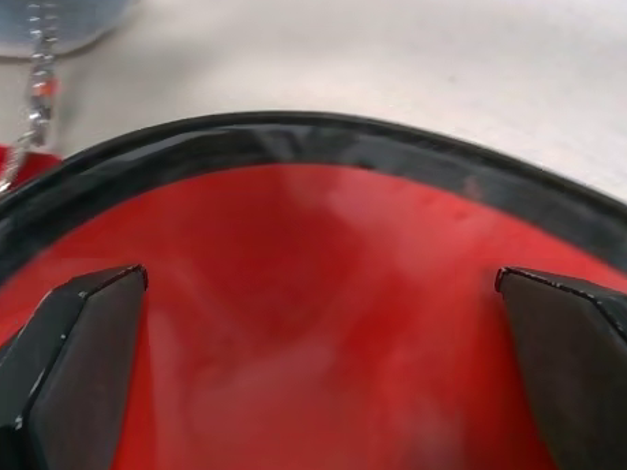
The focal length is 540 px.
### How much distance separates the camera from the surface at column 273, row 116?
A: 0.132 meters
B: 0.080 meters
C: 0.029 meters
D: 0.048 meters
A

### Using depth, how far is the surface at column 275, row 365 from the surface at column 347, row 103?
A: 0.091 meters
B: 0.127 meters
A

### From the camera, how far is the surface at column 409, row 186?
A: 0.203 meters
B: 0.047 meters
C: 0.076 meters
D: 0.124 meters
D

### How far from the surface at column 142, row 253 is the surface at column 273, row 116?
A: 0.047 meters
B: 0.013 meters
C: 0.024 meters
A

### Find the depth of the surface at column 347, row 103.
A: 0.502 meters
B: 0.285 meters
C: 0.162 meters
C

